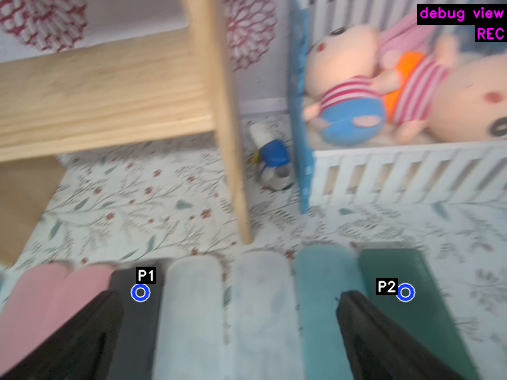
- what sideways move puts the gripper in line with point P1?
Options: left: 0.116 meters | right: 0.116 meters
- left: 0.116 meters
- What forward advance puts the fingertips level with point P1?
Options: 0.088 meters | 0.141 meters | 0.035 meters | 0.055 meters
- 0.141 meters
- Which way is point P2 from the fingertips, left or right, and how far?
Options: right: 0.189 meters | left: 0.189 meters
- right: 0.189 meters
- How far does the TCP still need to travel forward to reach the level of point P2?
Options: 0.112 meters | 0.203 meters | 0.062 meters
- 0.112 meters
